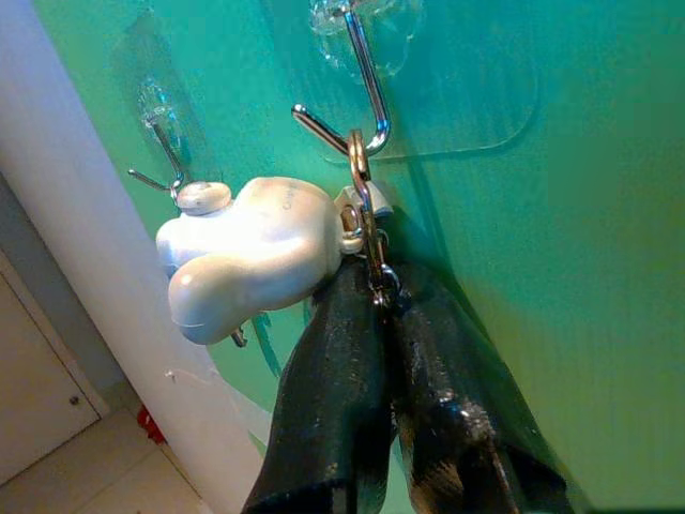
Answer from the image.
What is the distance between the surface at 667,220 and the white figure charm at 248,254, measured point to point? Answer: about 70 mm
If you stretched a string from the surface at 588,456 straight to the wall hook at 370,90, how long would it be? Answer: about 96 mm
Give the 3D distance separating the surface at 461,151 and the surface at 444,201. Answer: about 12 mm
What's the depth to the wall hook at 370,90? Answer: about 84 mm
